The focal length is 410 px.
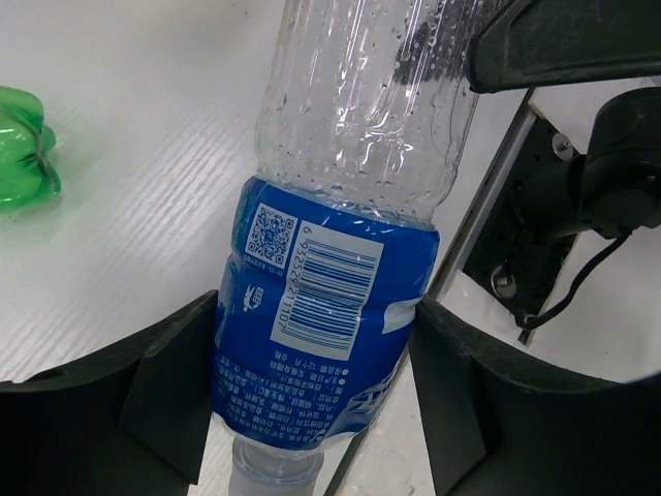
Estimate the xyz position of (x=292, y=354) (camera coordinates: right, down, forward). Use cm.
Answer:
(-1.1, 2.6, 10.4)

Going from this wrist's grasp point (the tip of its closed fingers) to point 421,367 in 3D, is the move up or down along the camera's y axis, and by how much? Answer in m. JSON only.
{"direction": "down", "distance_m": 0.019}

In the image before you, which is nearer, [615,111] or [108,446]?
[108,446]

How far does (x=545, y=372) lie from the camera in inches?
2.90

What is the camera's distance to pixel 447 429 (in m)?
0.099

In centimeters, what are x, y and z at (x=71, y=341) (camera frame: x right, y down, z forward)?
(-14.6, 4.9, 22.3)

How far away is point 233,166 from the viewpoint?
0.281 m

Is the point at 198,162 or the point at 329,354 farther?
the point at 198,162

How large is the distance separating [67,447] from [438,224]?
0.317 meters

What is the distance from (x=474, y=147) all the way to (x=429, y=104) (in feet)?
0.985

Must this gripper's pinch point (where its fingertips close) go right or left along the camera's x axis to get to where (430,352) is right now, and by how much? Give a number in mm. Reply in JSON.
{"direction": "right", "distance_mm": 33}

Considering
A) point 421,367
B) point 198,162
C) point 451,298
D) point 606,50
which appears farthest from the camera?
point 451,298

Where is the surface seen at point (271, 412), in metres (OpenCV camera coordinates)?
(-0.017, 0.043, 0.108)

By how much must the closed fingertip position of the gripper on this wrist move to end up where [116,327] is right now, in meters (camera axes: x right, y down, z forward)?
(-0.121, 0.027, 0.084)

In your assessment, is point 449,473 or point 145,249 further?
point 145,249

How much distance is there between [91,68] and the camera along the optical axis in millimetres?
255

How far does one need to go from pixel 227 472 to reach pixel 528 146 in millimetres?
383

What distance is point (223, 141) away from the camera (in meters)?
0.281

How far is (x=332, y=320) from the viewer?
4.04 inches

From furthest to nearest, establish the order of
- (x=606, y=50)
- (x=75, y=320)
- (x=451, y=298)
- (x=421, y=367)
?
1. (x=451, y=298)
2. (x=75, y=320)
3. (x=421, y=367)
4. (x=606, y=50)

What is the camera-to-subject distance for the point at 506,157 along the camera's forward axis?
0.389 meters

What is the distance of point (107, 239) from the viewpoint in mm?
240

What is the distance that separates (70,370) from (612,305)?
0.490 metres

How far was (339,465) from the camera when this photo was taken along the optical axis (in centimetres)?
27.2

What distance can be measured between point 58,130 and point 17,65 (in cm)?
4.4

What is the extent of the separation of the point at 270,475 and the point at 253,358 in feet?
0.149

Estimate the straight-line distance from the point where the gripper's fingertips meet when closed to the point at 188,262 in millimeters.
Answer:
138
